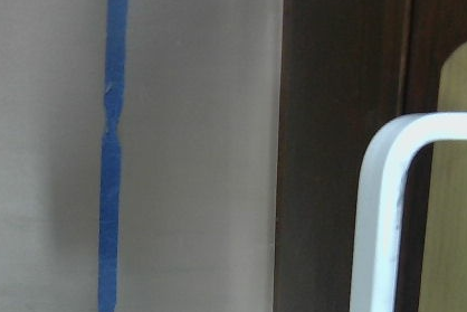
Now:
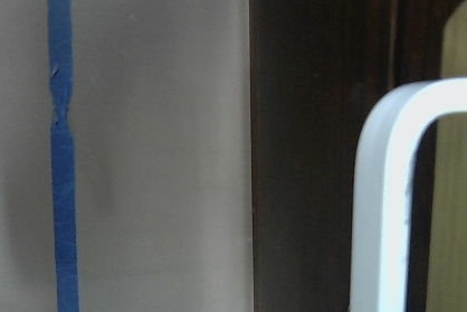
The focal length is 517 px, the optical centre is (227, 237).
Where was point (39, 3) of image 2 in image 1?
[99, 30]
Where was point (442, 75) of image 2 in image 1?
[438, 108]
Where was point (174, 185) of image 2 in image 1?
[207, 192]
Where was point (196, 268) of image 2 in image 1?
[222, 269]
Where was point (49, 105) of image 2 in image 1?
[102, 118]
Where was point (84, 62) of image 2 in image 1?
[134, 81]
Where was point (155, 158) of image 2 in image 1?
[191, 168]
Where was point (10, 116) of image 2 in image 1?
[68, 126]
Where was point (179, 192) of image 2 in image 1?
[210, 200]
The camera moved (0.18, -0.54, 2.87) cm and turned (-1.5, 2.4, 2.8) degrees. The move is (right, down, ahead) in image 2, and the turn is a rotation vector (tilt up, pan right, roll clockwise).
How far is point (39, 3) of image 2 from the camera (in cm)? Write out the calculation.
Match in image 1: (99, 30)
Lens distortion: small
Corrected for the turn = (99, 30) rotated by (1.5, -2.4, -2.8) degrees = (64, 19)
Parallax in x = 64 - 39 = 25 px
Pixels from centre = 64 - 227 = -163 px
Depth = (focal length · move right - pixels from centre · move ahead) / parallax = (517 · 0.18 - (-163) · 2.87) / 25 = (93.06 - (-467.81)) / 25 = 560.87 / 25 = 22.4 cm
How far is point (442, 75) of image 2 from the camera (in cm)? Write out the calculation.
Match in image 1: (438, 108)
Lens distortion: small
Corrected for the turn = (438, 108) rotated by (1.5, -2.4, -2.8) degrees = (408, 86)
Parallax in x = 408 - 442 = -34 px
Pixels from centre = 408 - 227 = 181 px
Depth = (focal length · move right - pixels from centre · move ahead) / parallax = (517 · 0.18 - 181 · 2.87) / (-34) = (93.06 - 519.47) / (-34) = -426.41 / (-34) = 12.5 cm
